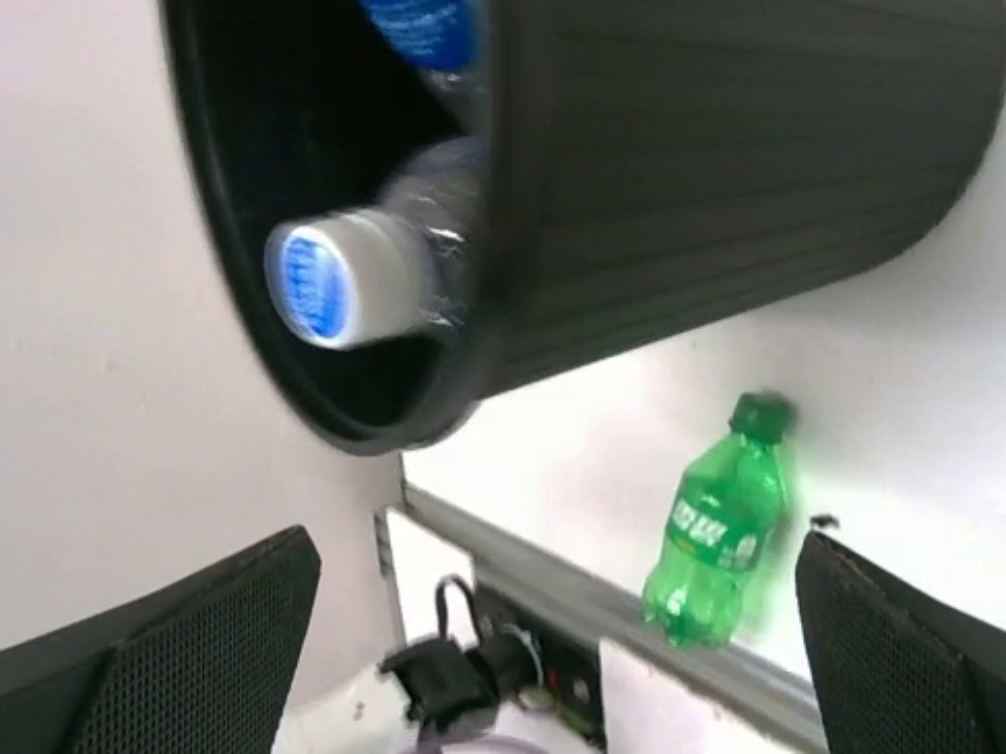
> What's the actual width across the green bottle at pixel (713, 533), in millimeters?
61
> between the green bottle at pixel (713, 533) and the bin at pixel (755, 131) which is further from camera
green bottle
